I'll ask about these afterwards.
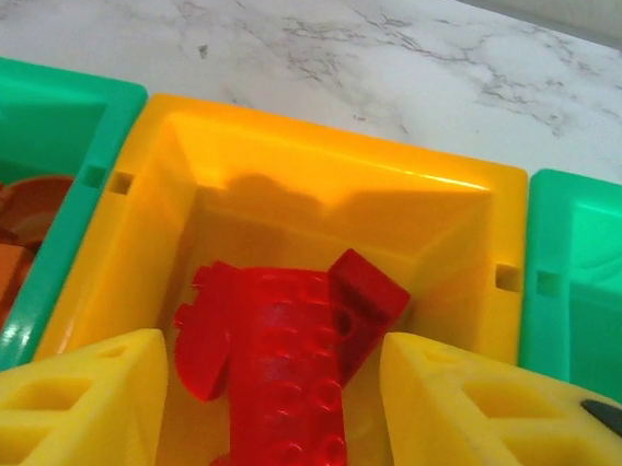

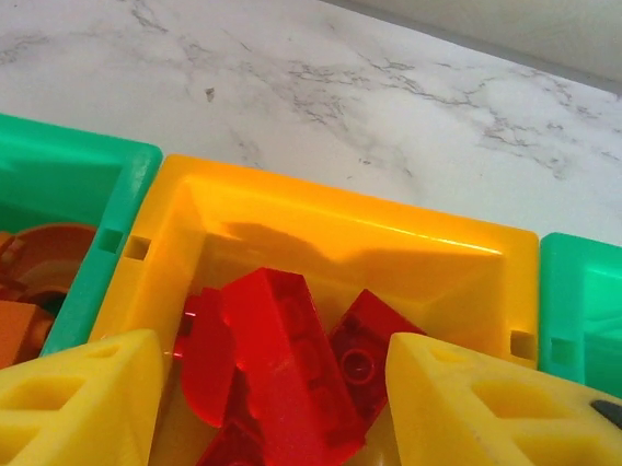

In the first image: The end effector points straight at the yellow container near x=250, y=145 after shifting 0.8 cm to the left and 2.5 cm up.
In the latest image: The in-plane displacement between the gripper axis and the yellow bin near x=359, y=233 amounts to 2.7 cm to the right and 0.0 cm up.
